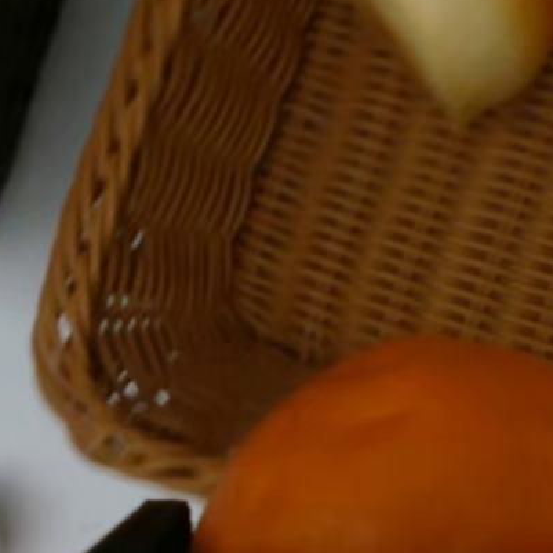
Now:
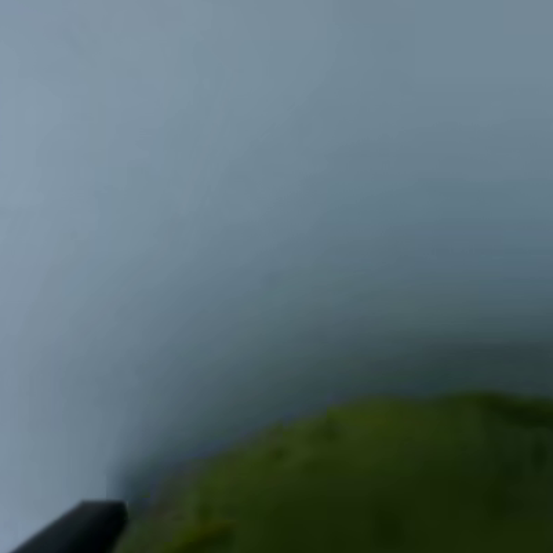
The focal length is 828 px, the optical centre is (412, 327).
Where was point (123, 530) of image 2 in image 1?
on the gripper
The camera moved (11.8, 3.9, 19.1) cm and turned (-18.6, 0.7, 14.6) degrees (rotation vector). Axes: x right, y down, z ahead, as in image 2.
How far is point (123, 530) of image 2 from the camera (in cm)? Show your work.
Same point in image 1: it moves with the camera, so can't triangulate
Depth by eye ≈ 11.7 cm
